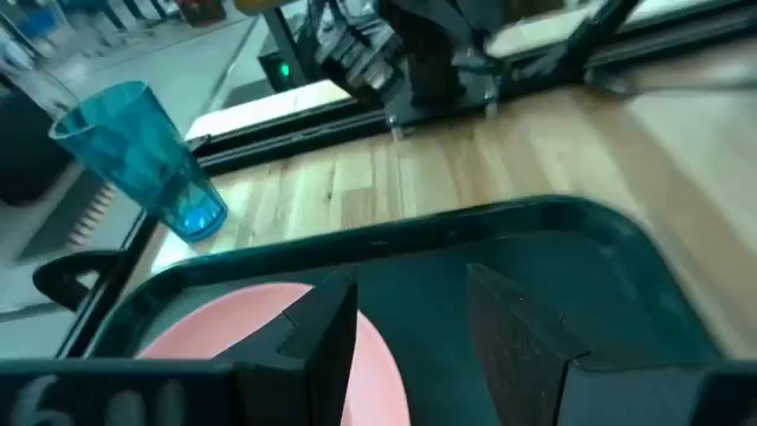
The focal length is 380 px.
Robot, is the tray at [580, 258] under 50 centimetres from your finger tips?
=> yep
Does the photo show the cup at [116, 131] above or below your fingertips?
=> above
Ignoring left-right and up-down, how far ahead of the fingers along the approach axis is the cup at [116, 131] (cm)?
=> 23.4
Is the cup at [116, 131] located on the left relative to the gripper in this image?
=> yep
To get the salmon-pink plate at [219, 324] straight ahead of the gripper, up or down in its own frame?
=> down
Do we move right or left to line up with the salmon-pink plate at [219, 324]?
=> left
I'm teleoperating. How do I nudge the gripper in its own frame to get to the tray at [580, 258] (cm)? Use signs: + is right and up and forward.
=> [14.1, -7.5, 16.7]
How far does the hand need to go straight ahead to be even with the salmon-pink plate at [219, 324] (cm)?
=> 17.1
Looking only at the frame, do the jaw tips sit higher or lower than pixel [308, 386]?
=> higher
